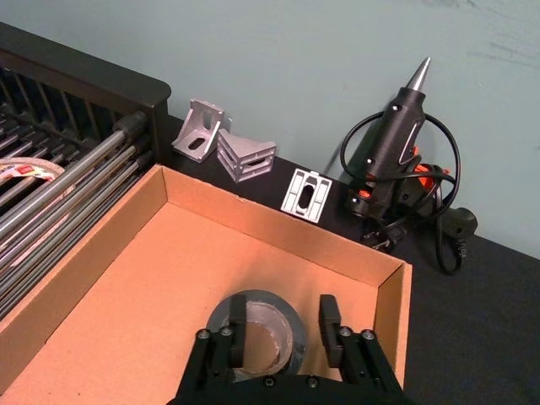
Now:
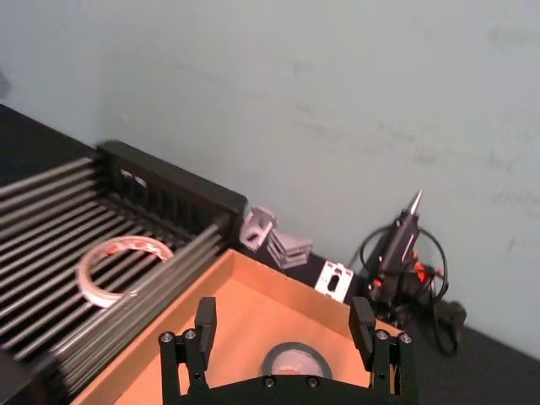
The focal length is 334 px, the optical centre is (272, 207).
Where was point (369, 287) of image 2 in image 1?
[354, 200]
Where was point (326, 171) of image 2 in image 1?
[288, 35]
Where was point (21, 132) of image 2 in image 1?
out of view
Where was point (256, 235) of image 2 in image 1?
[201, 139]
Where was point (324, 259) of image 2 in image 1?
[293, 165]
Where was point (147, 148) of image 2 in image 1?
[30, 23]
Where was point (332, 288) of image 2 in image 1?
[305, 204]
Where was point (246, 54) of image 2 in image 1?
out of view
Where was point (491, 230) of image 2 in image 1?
[527, 109]
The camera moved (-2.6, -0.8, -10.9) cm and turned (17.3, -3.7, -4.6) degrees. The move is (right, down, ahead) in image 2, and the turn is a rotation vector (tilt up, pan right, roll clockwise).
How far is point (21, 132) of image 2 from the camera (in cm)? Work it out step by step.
In image 1: out of view, so can't triangulate
Estimated depth ≈ 59.0 cm
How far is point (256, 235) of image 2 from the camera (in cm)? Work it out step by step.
In image 1: (201, 139)
Lens distortion: small
With the camera's turn undone = (201, 139) rotated by (-17.3, 3.7, 4.6) degrees = (226, 237)
Disparity in x = 226 − 256 = -30 px
Pixels from centre = 226 − 272 = -46 px
Depth = (focal length × move right − pixels from centre × move ahead) ÷ disparity = (334 × (-2.6) − (-46) × (-10.9)) ÷ (-30) = (-868.4 − 501.4) ÷ (-30) = -1369.8 ÷ (-30) = 45.7 cm
